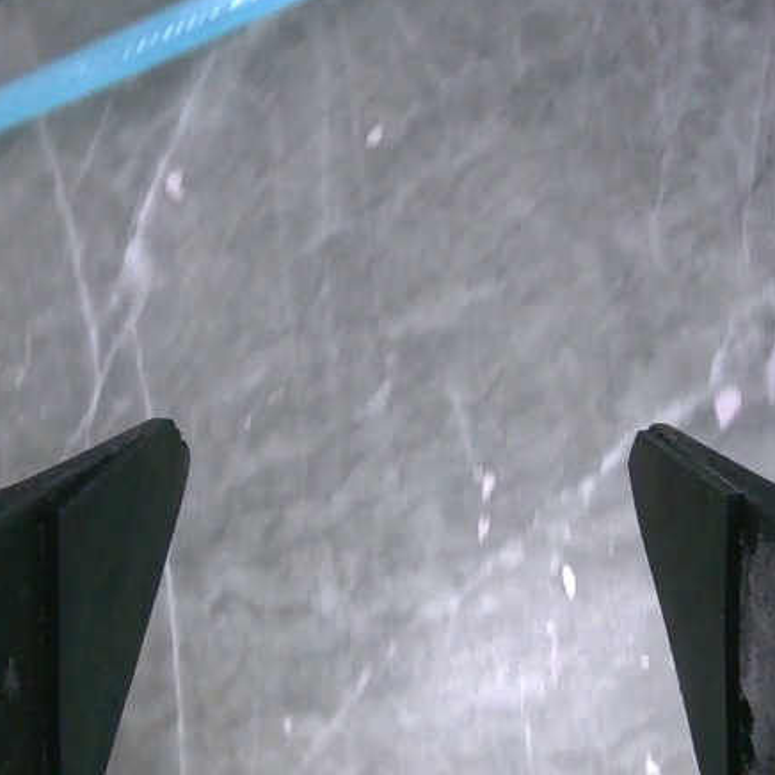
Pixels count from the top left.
| the teal zip strip L/R of the gripper | left |
| the teal zip strip forward offset from the gripper tips along the gripper's pointing direction | 16.4cm |
